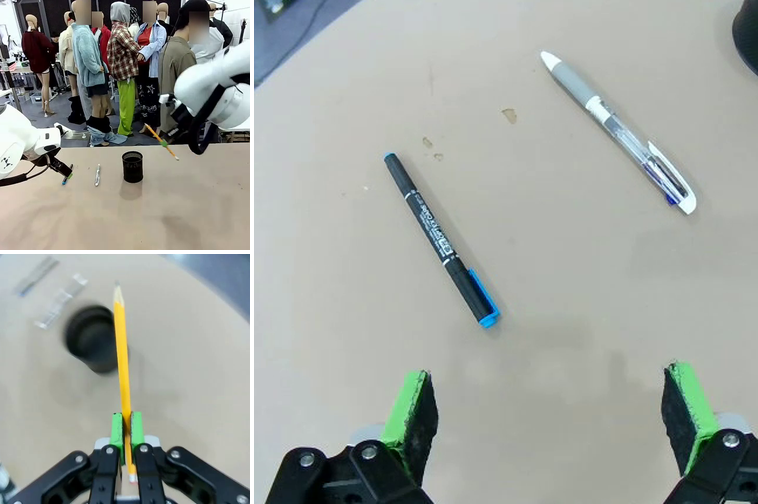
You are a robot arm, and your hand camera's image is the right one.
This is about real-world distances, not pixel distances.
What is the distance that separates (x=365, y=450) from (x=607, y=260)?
0.603 ft

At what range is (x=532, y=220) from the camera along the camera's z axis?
25.8cm

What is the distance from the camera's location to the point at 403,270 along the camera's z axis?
0.890 ft

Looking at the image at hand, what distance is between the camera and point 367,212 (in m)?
0.283

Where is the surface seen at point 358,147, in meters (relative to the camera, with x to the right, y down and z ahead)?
(-0.108, -0.077, 0.293)

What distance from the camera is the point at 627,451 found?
0.224 m

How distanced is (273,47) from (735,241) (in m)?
1.910

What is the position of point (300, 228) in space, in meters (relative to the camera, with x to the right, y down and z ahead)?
(-0.155, -0.018, 0.295)

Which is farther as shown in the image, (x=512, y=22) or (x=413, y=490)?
(x=512, y=22)

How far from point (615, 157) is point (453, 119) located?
4.40 inches

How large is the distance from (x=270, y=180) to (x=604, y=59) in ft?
0.894

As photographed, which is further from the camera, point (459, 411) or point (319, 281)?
point (319, 281)

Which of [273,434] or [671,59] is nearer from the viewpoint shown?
[671,59]

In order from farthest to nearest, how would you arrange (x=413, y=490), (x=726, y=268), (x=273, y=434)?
(x=273, y=434)
(x=726, y=268)
(x=413, y=490)

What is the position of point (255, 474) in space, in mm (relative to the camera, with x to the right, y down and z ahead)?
(-213, 182, 277)

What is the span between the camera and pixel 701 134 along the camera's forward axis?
24.2cm

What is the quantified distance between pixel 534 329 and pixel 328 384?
15.2cm

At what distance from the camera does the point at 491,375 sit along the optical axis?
0.815 feet

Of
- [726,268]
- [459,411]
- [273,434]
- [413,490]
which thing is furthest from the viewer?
[273,434]

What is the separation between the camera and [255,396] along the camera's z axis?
285 mm

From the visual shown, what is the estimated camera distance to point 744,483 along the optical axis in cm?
8.1

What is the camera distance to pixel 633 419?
22.6 centimetres

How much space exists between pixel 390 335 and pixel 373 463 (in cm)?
18.4
